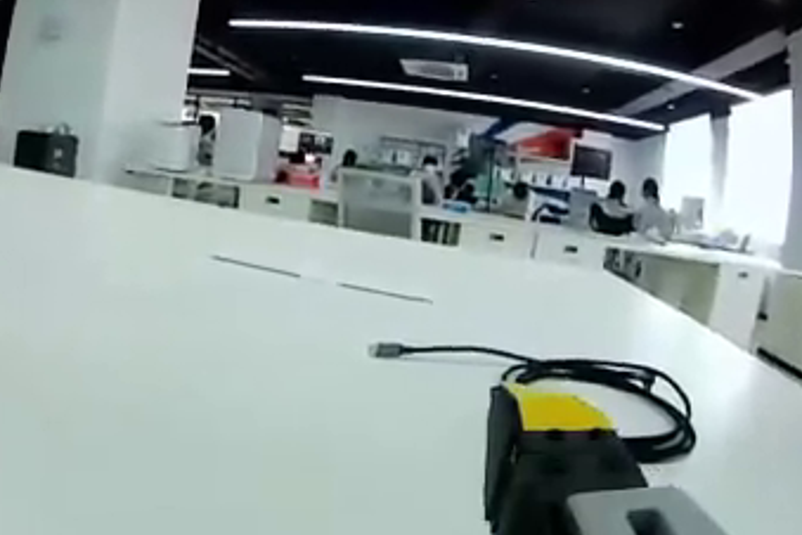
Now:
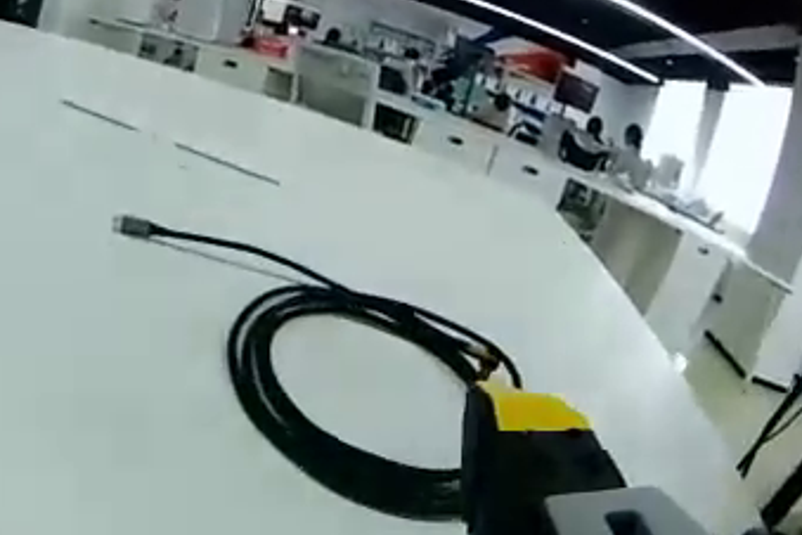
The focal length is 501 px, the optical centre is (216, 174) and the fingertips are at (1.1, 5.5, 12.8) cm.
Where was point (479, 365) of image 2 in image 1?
[643, 384]
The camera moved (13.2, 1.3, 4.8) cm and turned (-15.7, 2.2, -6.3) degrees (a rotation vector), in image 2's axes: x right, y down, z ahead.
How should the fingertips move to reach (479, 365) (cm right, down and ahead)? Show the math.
Same point in image 1: (643, 384)
Lens distortion: too large to triangulate
Estimated depth ≈ 29.9 cm
Right of the camera ≈ 18.5 cm
Down from the camera ≈ 13.5 cm
Offset = (right, down, depth) − fingertips = (18.5, 13.5, 29.9) − (1.1, 5.5, 12.8) = (17.4, 8.0, 17.1) cm
Between the fingers? no
